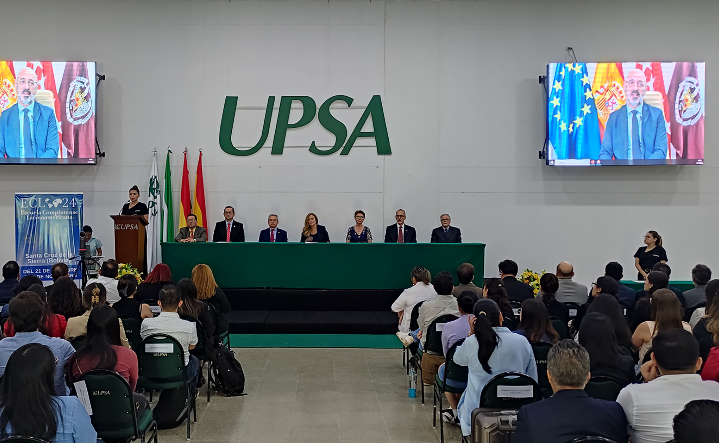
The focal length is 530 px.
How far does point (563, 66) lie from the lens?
29.2 feet

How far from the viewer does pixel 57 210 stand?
30.0 ft

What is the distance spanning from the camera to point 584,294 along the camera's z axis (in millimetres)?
5297

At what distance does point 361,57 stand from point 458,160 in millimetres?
2521

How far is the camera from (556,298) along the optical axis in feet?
17.2

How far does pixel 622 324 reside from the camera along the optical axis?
3.63 metres

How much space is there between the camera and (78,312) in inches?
158

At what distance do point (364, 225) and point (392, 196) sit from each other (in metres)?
0.73

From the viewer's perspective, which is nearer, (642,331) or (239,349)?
(642,331)

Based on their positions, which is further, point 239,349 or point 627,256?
point 627,256

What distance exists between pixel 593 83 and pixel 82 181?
29.6 ft

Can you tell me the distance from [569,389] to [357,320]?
15.5 feet

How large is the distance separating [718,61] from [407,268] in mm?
7094

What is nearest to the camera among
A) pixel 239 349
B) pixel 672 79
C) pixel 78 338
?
pixel 78 338

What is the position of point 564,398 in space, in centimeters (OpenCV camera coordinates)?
(82, 71, 210)

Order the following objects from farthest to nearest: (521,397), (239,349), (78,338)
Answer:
(239,349), (78,338), (521,397)

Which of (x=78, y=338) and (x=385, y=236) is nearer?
(x=78, y=338)

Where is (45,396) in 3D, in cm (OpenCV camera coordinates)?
(-125, 69, 209)

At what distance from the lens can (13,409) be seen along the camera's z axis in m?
2.05

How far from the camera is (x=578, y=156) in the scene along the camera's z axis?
8.94 m

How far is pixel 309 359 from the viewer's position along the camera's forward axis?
19.6 ft

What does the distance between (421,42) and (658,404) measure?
8265 mm

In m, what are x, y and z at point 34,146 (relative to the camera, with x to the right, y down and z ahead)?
(-5.44, -1.26, 8.82)
